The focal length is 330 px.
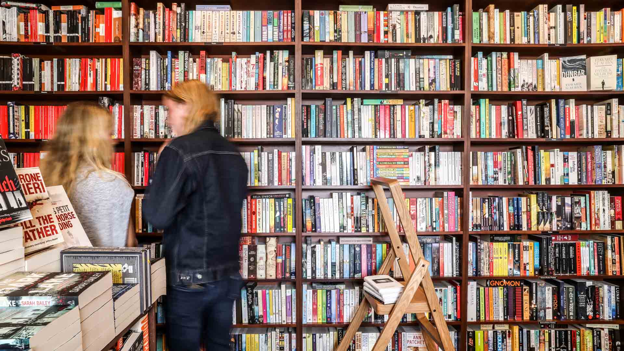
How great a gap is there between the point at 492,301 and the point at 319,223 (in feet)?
4.22

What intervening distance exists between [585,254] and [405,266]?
4.41 feet

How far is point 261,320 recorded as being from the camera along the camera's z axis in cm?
219

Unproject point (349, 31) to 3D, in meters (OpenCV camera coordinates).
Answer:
(0.26, -0.97, 2.21)

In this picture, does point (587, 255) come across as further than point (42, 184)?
Yes

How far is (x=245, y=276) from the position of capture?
2176 mm

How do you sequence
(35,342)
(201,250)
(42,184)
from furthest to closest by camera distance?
(201,250) > (42,184) > (35,342)

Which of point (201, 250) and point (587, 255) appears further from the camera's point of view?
point (587, 255)

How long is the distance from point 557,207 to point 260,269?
2.05 meters

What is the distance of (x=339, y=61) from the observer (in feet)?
7.25

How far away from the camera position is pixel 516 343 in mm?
2244

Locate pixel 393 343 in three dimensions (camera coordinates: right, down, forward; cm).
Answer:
(56, 114, 223)

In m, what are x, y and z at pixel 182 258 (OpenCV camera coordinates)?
(-0.50, 0.32, 1.27)

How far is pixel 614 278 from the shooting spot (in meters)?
2.34

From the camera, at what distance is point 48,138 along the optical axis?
2188mm

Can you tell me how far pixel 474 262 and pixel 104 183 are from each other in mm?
2216

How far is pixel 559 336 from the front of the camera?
7.36 ft

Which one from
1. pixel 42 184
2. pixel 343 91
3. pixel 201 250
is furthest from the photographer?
pixel 343 91

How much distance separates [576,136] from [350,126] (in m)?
1.54

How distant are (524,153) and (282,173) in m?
1.65

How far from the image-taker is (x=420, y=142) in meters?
2.40

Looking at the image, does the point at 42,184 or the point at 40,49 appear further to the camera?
the point at 40,49

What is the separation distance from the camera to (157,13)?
2168 millimetres
